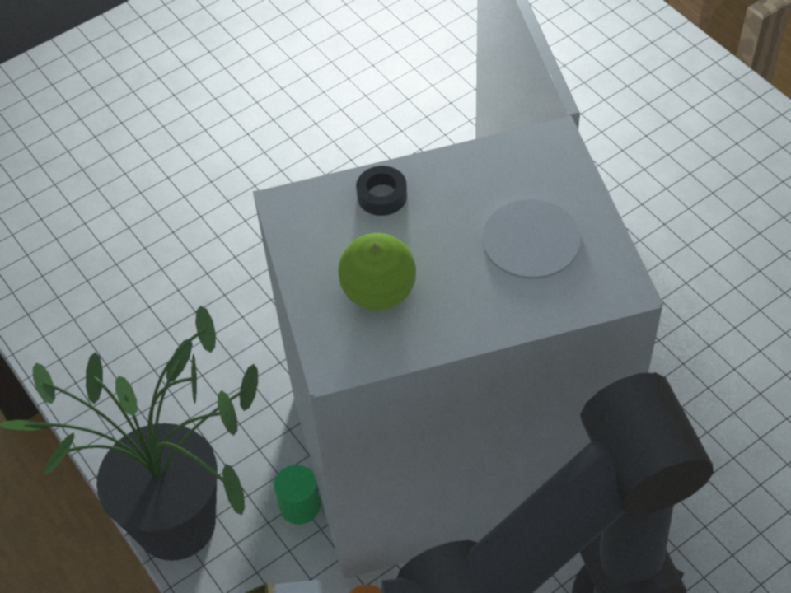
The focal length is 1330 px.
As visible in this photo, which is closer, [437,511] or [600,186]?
[600,186]

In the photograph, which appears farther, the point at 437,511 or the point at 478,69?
the point at 478,69

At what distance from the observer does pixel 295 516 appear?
1.658 meters

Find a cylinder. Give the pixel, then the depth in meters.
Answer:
(297, 494), 1.633 meters

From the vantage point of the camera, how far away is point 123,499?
5.121 feet

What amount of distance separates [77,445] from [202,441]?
9.57 inches

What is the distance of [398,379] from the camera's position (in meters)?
1.294

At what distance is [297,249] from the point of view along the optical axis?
4.538 feet

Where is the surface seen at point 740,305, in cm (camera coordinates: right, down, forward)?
(47.8, 1.3, 184.0)

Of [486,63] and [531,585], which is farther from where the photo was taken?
[486,63]

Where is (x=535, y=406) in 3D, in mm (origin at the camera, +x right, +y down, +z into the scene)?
(150, 117, 1414)

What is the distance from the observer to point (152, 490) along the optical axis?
1.566 meters

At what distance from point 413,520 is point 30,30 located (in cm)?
111.4

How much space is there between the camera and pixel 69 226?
197.2 centimetres

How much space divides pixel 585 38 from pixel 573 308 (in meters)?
0.943

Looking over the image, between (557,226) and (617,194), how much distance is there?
1.994 ft

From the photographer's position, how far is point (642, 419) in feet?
3.988

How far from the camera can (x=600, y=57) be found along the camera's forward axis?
2.129 meters
